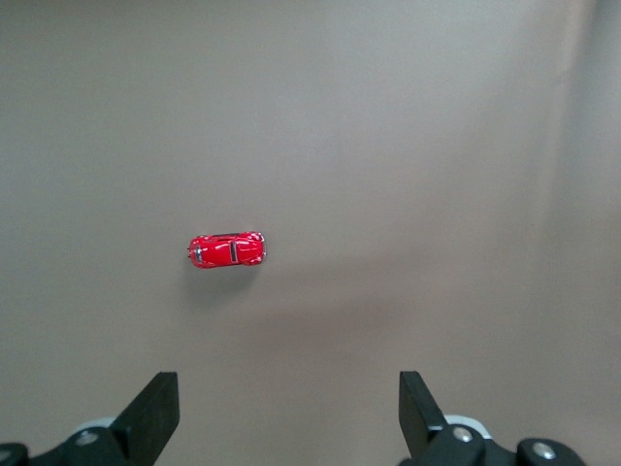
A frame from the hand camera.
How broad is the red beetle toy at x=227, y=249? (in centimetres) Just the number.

4.3

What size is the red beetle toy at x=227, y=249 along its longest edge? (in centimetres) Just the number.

10.3

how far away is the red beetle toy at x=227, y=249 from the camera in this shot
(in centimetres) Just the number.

50.8

